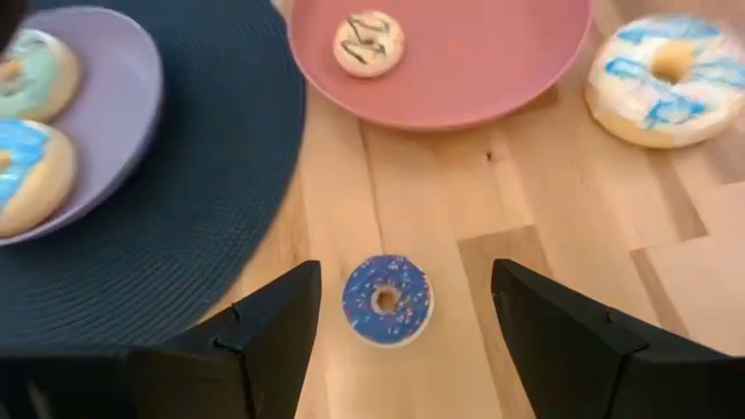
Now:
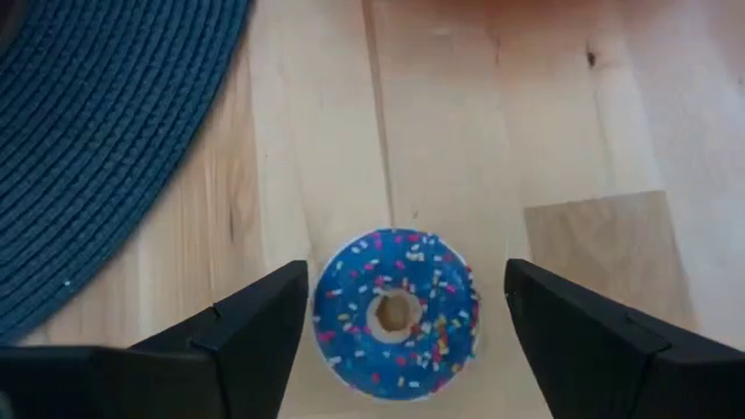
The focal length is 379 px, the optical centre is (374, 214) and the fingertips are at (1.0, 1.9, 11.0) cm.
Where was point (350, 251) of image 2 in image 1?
[361, 267]
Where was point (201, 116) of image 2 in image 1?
[276, 207]
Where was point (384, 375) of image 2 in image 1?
[380, 328]
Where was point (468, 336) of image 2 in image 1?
[423, 305]
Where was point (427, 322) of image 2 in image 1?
[402, 301]
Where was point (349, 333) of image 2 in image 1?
[361, 308]
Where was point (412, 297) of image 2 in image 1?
[394, 289]
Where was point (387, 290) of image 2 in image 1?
[380, 286]
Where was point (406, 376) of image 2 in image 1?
[391, 328]
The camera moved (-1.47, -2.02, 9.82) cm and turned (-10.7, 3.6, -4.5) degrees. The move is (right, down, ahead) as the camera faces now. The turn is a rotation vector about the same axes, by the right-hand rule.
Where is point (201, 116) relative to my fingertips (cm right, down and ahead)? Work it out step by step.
Match in image 1: (276, 207)
Lens distortion: small
Without the rotation = (276, 207) rotated by (10.7, -3.6, 4.5) degrees = (251, 125)
Shift in x = 251 - 201 = 50 px
Pixels from centre = 251 - 374 = -123 px
Depth = (focal length · move right - pixels from centre · move ahead) / shift = (379 · (-1.47) - (-123) · 9.82) / 50 = (-557.13 - (-1207.86)) / 50 = 650.73 / 50 = 13.0 cm
Right of the camera = (x - centre x) · depth / focal length = (201 - 374) · 13.0 / 379 = -5.9 cm
Down from the camera = (y - centre y) · depth / focal length = (116 - 214) · 13.0 / 379 = -3.4 cm
Offset = (right, down, depth) - fingertips = (-5.9, -3.4, 13.0) - (1.0, 1.9, 11.0) = (-6.9, -5.3, 2.0) cm
Between the fingers? no
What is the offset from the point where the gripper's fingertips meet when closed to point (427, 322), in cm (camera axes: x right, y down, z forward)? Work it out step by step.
Match in image 1: (402, 301)
Lens distortion: small
Without the rotation = (402, 301) rotated by (10.7, -3.6, 4.5) degrees = (374, 230)
Shift in y = 230 - 322 = -92 px
Pixels from centre = 230 - 214 = 16 px
Depth = (focal length · move down - pixels from centre · move ahead) / shift = (379 · (-2.02) - 16 · 9.82) / (-92) = (-765.58 - 157.12) / (-92) = -922.7 / (-92) = 10.0 cm
Right of the camera = (x - centre x) · depth / focal length = (427 - 374) · 10.0 / 379 = 1.4 cm
Down from the camera = (y - centre y) · depth / focal length = (322 - 214) · 10.0 / 379 = 2.8 cm
Offset = (right, down, depth) - fingertips = (1.4, 2.8, 10.0) - (1.0, 1.9, 11.0) = (0.4, 0.9, -1.0) cm
Between the fingers? yes
